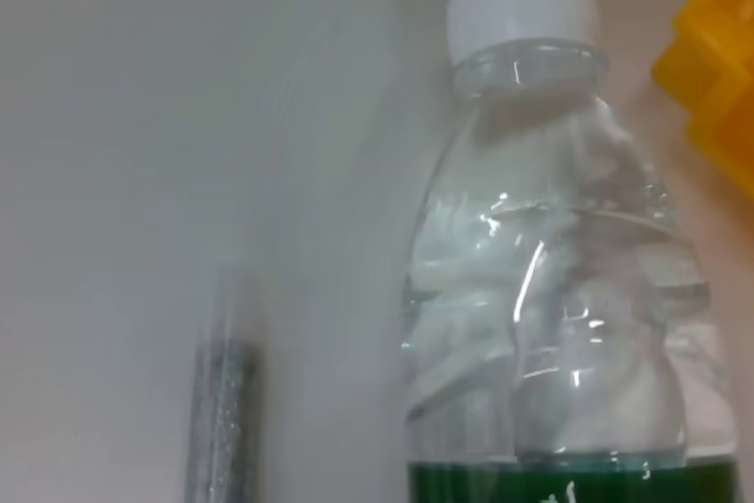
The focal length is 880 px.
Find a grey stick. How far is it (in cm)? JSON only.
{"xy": [221, 417], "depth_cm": 19.1}
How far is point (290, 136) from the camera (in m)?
0.213
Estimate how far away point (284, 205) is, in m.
0.209
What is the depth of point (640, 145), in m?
0.211
